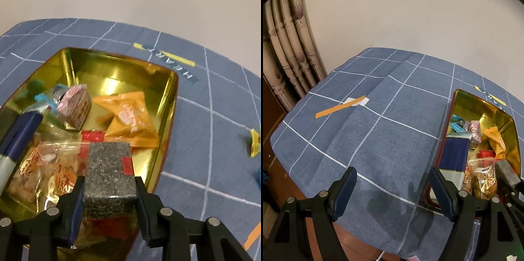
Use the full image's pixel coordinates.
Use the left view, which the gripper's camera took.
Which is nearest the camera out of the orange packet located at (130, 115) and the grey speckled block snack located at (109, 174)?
The grey speckled block snack is closest.
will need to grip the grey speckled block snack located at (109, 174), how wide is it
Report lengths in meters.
It's about 0.033 m across.
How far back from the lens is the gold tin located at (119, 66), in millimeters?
I'd say 213 mm.
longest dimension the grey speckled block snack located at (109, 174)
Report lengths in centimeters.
around 5.6 cm
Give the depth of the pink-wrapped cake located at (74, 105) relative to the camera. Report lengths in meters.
Looks like 0.175 m.
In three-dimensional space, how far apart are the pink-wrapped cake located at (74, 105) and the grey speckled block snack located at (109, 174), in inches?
That's roughly 3.9 in.
